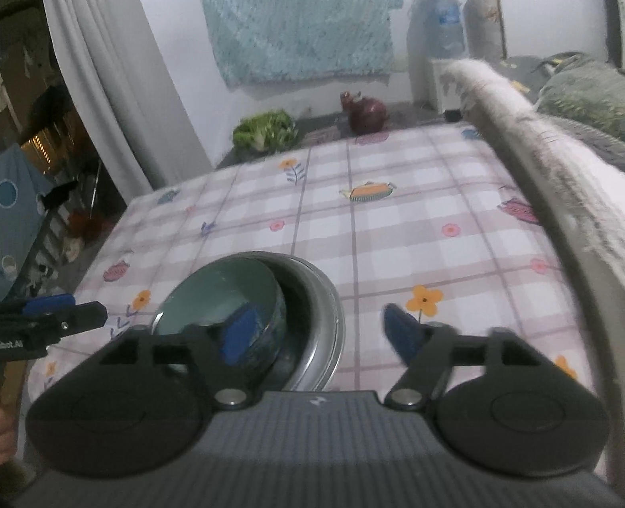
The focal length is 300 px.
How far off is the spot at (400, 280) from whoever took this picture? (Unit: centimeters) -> 28.8 cm
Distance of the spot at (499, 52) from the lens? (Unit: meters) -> 1.297 m
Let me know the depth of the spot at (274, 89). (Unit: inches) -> 76.8 in
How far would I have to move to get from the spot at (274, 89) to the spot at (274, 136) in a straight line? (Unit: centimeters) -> 156.3 cm
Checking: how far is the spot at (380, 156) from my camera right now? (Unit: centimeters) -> 47.4 cm
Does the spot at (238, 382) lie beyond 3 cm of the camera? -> Yep
